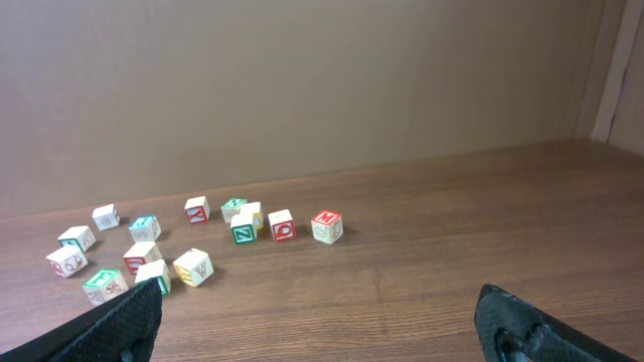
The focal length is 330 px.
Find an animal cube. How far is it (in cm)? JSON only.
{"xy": [193, 265], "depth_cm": 38.1}
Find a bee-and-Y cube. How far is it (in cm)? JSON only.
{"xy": [144, 252], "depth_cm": 41.6}
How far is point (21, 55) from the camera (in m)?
0.529
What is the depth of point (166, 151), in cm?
61.0
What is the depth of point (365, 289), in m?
0.350
